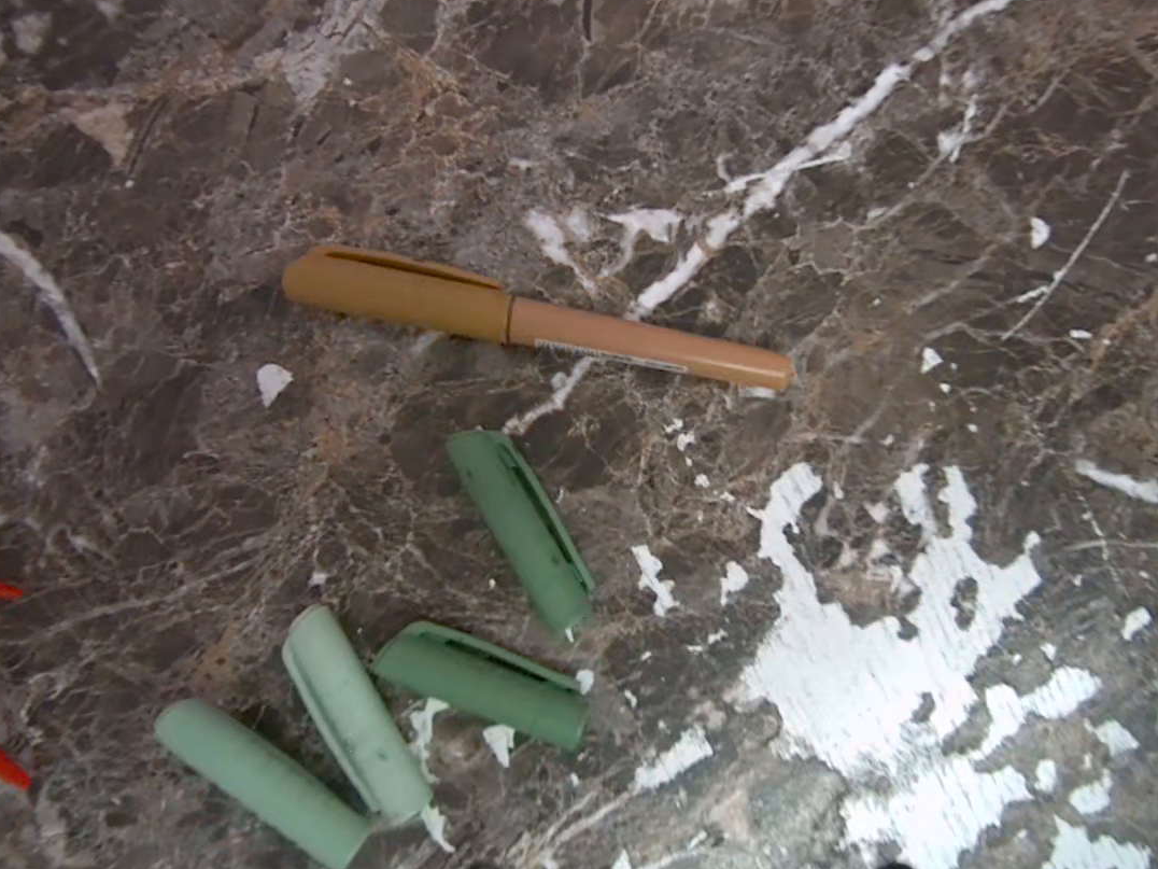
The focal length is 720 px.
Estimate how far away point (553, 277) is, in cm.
20.8
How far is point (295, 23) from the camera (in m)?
0.199
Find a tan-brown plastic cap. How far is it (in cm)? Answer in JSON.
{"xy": [363, 283], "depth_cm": 19.1}
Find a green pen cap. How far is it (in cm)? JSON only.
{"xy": [227, 754], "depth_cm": 18.3}
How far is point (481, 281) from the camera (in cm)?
20.0
